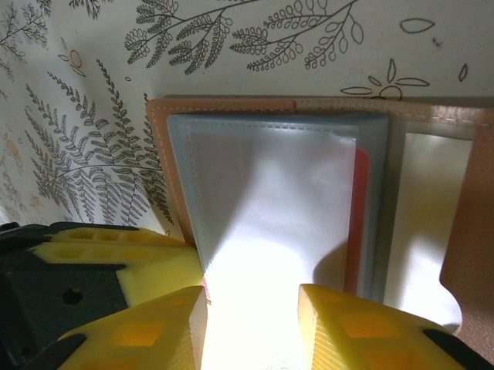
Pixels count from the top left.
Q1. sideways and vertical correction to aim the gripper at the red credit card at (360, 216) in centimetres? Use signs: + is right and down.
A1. [+2.8, -3.1]

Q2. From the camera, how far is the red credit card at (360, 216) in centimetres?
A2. 7.9

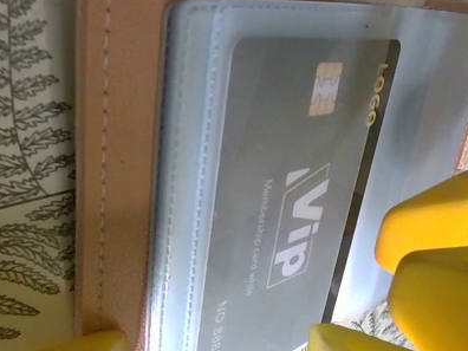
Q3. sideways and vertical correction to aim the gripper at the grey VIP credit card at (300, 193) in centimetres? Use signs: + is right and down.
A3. [+1.9, -2.4]

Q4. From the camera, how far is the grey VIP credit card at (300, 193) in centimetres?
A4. 10.5

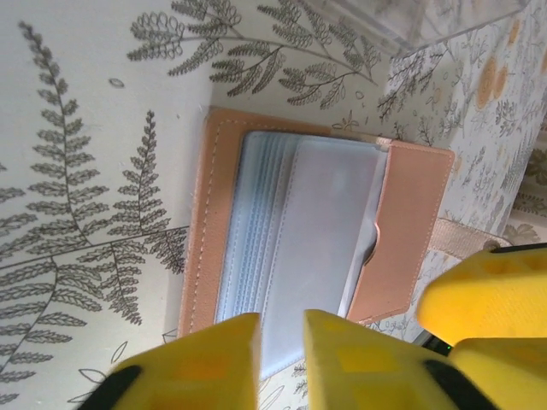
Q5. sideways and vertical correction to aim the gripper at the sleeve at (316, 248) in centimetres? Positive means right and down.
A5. [+1.3, -0.2]

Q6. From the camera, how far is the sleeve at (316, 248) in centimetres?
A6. 12.6

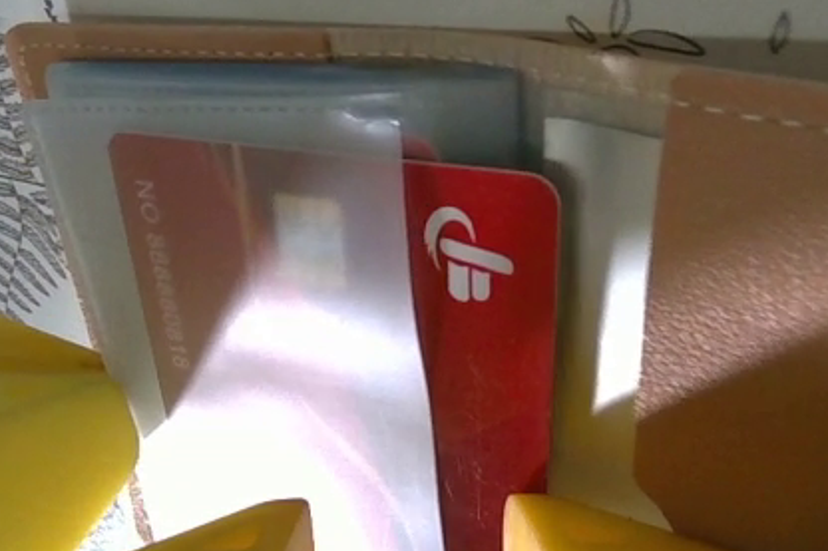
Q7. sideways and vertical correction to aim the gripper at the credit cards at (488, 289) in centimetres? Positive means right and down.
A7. [+0.7, -3.4]

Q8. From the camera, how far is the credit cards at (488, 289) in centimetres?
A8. 7.8

